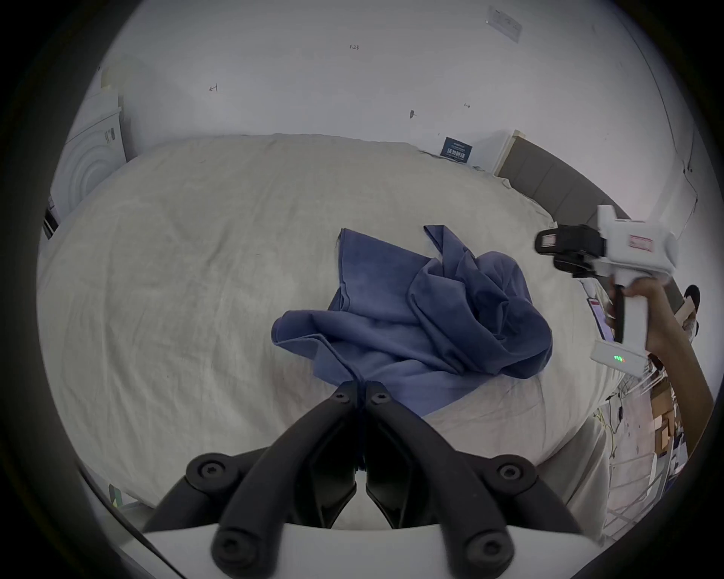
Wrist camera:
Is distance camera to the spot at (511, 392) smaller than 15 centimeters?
No.

